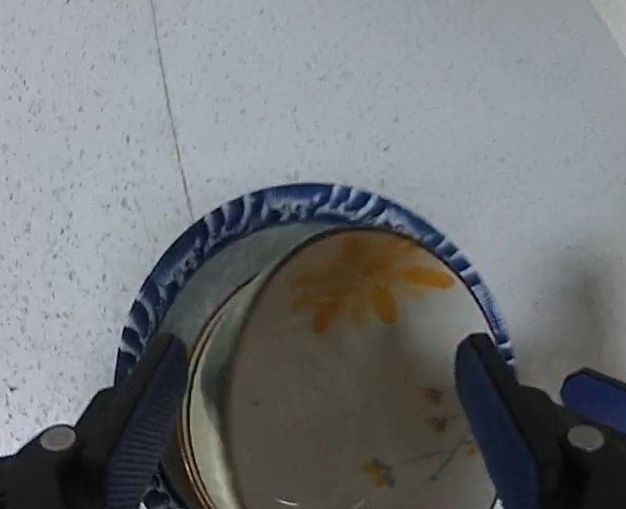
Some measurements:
What depth does the camera see pixel (253, 144) at? Answer: around 25.3 cm
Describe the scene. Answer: A stack of round dishes sits on a pale, speckled surface, seen from above. The top one is off-white with a dark rim and orange flowers, and a larger one beneath has a patterned blue rim. Dark gripper fingers with blue pads reach in on either side of the stack.
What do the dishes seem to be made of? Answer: They look like glazed ceramic.
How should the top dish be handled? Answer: Gently, by its rim, without knocking it.
